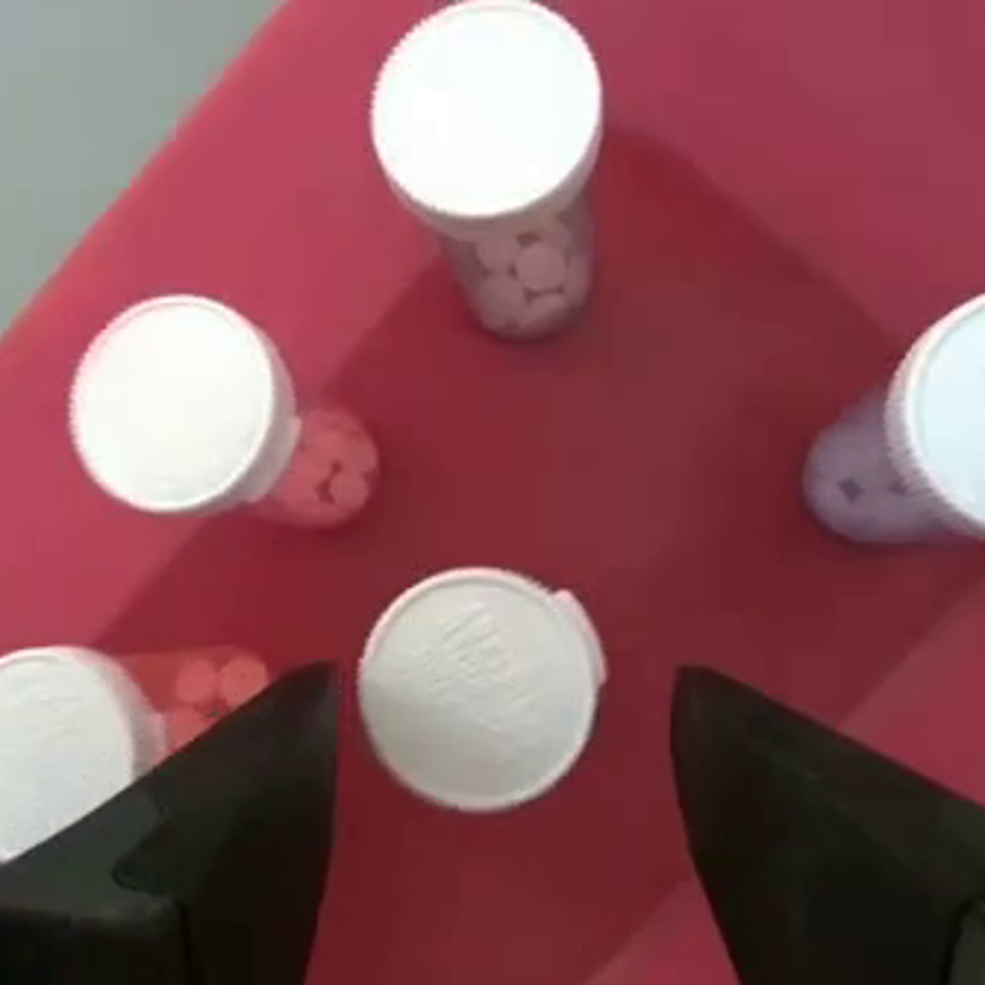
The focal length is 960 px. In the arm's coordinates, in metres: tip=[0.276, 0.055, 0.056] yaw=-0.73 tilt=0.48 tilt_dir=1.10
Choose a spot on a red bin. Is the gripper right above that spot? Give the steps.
Red bin: pixel (707, 442)
Spot straight below the gripper: (507, 704)
Gap right in the image ≈ 0.032 m
Gap up in the image ≈ 0.042 m
Image right, in the arm's axes = (cos(yaw), sin(yaw)) = (cos(-0.73), sin(-0.73)) = (0.745, -0.667)
Image up, in the arm's axes = (-sin(yaw), cos(yaw)) = (0.667, 0.745)
Move = gap right * image right + gap up * image up = 0.032 * (0.745, -0.667) + 0.042 * (0.667, 0.745) = (0.052, 0.010) m
New position = tip + move = (0.276, 0.055) + (0.052, 0.010) = (0.328, 0.065) m
Length of the move = sqrt(0.052^2 + 0.010^2) = 0.053 m
Lined up (within 0.02 m)? 0.053 >= 0.02, so no
